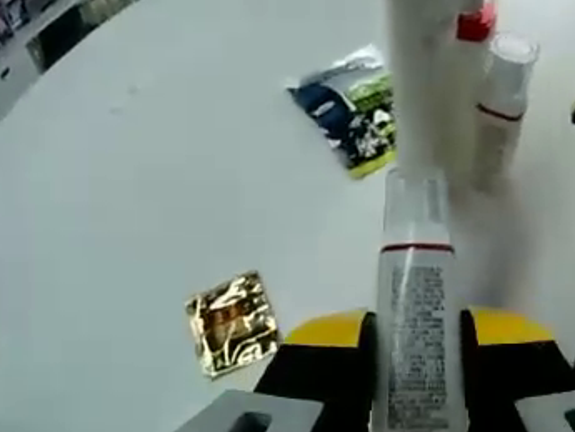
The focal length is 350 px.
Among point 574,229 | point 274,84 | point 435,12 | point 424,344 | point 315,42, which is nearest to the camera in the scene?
point 424,344

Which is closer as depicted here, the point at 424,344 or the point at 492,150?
the point at 424,344

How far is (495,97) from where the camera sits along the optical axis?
0.161 meters

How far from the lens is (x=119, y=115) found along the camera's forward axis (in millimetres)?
451

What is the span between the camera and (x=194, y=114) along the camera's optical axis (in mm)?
392

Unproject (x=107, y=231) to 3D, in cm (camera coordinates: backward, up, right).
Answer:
(-33.1, -2.2, -18.9)

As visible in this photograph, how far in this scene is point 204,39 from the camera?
0.512m

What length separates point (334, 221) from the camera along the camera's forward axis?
10.27 inches

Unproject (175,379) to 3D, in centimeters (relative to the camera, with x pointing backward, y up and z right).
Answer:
(-23.1, -11.7, -9.0)

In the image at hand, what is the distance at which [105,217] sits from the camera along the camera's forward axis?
343mm

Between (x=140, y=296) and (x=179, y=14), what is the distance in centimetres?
60.0

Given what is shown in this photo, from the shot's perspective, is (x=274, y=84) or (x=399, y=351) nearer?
(x=399, y=351)

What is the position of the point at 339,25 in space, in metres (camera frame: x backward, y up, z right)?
(-0.426, 0.254, 0.057)

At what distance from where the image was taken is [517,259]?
0.648 feet

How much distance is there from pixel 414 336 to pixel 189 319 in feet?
0.643

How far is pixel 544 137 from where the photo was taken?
0.781ft

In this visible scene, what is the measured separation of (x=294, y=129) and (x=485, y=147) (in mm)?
184

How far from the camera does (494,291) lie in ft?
0.635

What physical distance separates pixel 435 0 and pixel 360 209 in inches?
6.46

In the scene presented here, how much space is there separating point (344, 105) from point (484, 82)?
0.170 m

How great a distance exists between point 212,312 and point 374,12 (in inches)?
16.89

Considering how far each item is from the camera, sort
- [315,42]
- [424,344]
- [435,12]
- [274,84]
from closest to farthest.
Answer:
[424,344] → [435,12] → [274,84] → [315,42]
